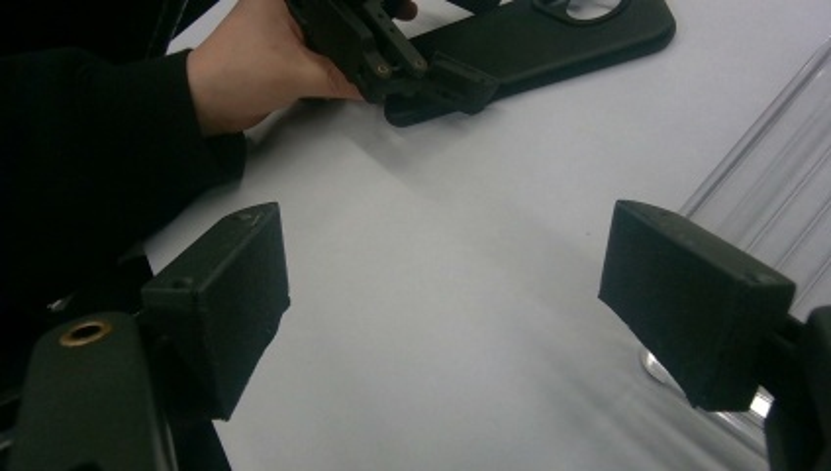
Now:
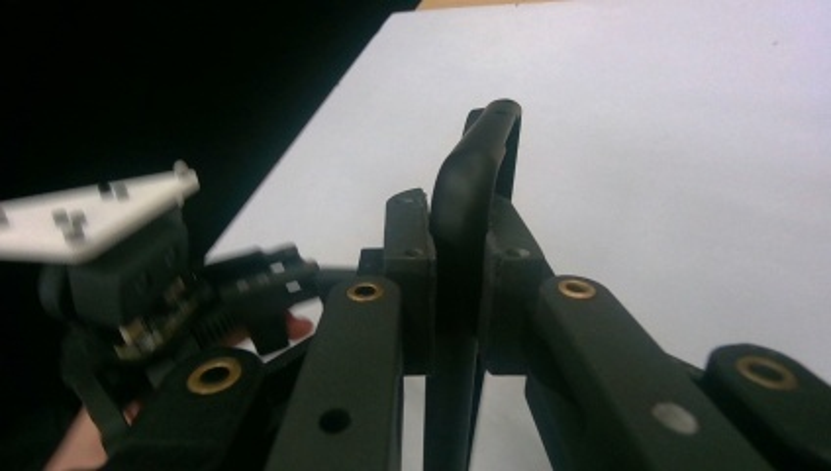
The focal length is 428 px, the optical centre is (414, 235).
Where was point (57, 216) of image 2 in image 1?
out of view
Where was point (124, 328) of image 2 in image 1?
out of view
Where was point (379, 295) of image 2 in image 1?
on the gripper
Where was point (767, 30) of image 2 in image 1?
out of view
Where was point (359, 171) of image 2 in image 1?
out of view
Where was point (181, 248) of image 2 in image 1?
moved
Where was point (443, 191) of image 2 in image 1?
moved
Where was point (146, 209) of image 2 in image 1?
out of view
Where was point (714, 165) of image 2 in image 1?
out of view
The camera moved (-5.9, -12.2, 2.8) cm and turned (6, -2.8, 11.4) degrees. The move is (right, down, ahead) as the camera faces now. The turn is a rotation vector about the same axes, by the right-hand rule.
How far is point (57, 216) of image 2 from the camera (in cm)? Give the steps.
Same point in image 1: out of view, so can't triangulate
Depth by eye ~ 16.2 cm
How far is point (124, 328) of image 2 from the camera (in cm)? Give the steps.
Same point in image 1: out of view, so can't triangulate
Depth by eye ~ 16.8 cm
